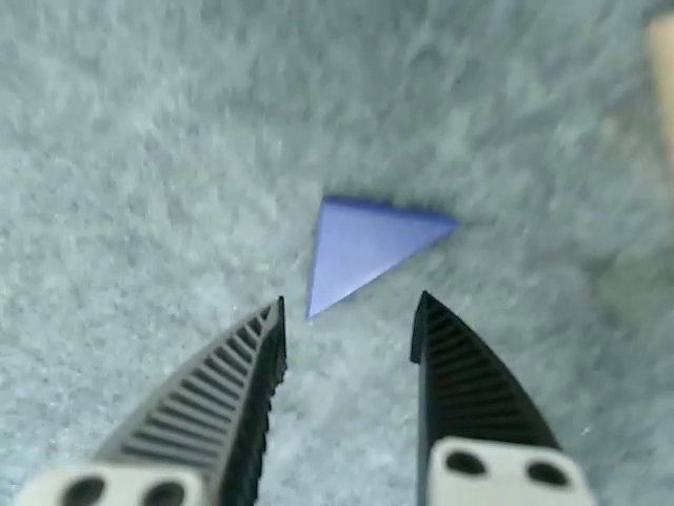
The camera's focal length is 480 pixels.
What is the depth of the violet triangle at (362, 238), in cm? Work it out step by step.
True span ≈ 3.2 cm
Endpoints: (335, 195), (383, 272)
Span in the image = √((383 - 335)² + (272 - 195)²) = 91 px
Distance from the camera = focal length · true span / span in the image = 480 · 3.2 / 91 = 16.9 cm
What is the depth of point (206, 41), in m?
0.150
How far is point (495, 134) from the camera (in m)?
0.157
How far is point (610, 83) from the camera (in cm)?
15.2
